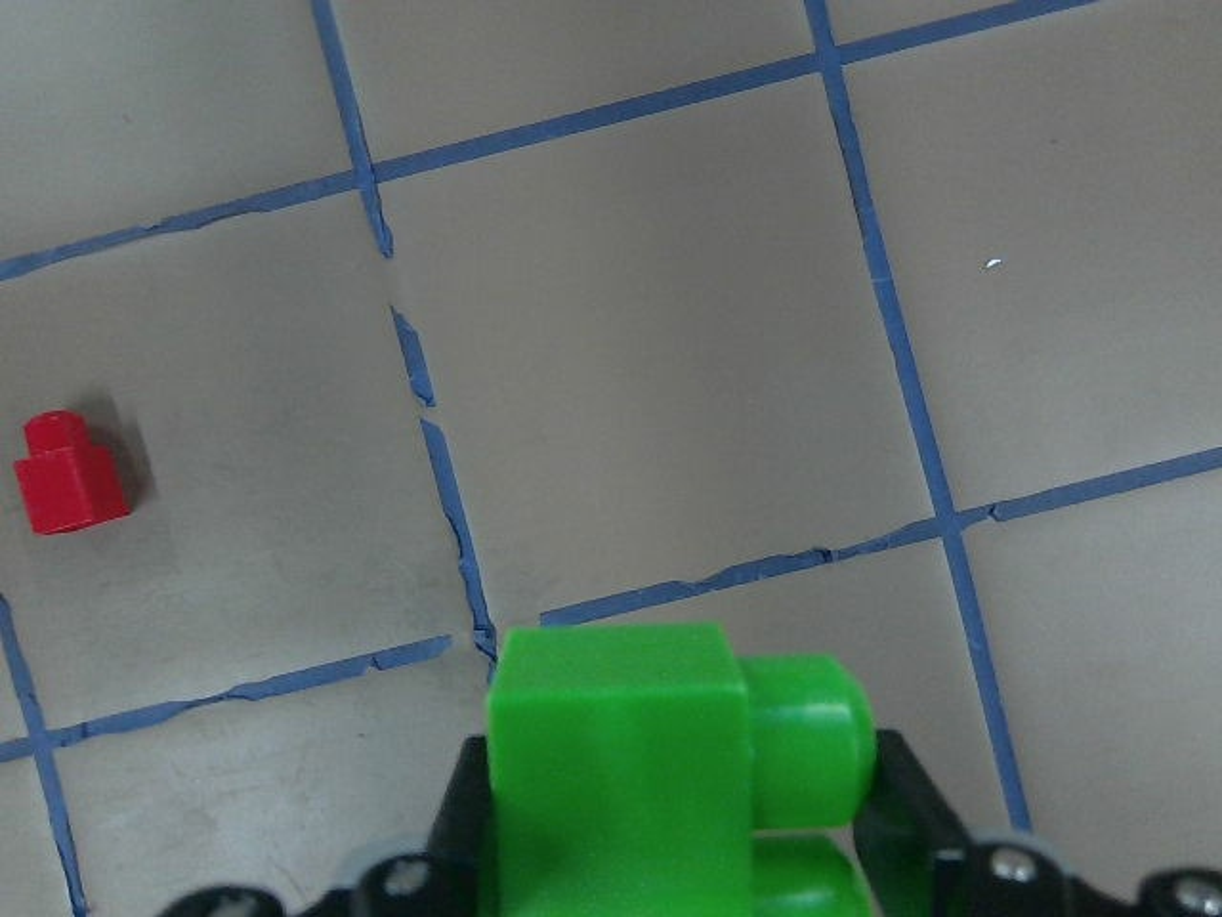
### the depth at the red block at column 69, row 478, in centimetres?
Around 42.2 cm.

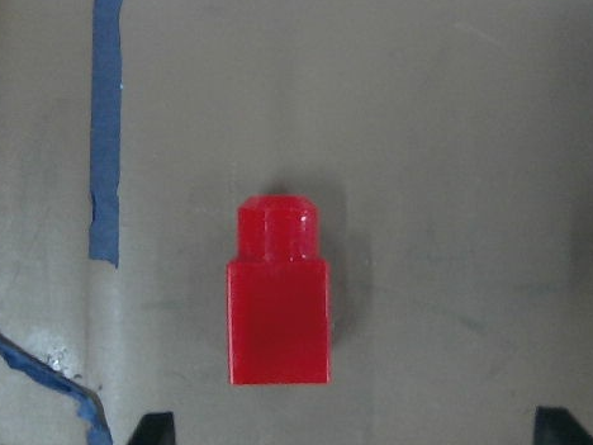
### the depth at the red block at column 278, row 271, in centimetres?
Around 17.8 cm.

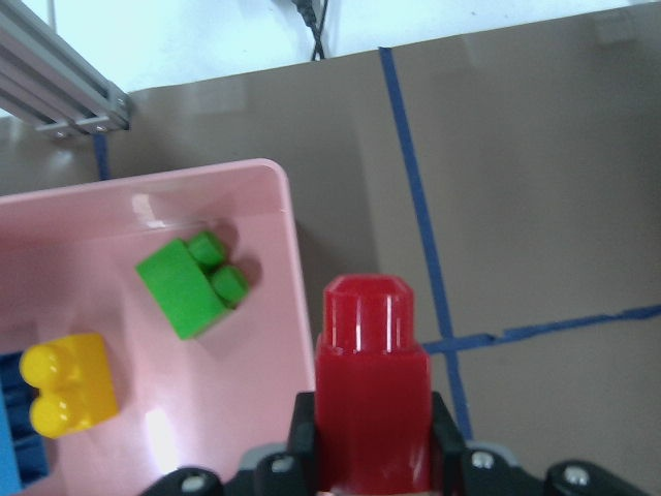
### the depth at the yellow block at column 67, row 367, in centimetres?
Around 32.3 cm.

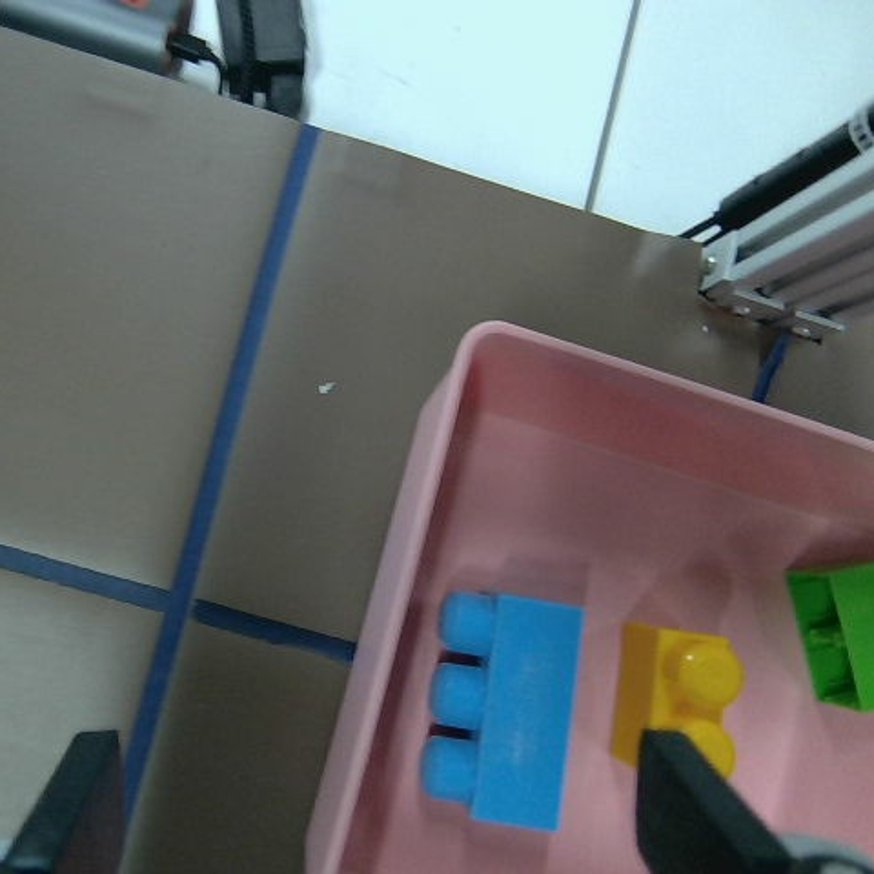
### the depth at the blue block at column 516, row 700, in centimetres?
Around 36.0 cm.

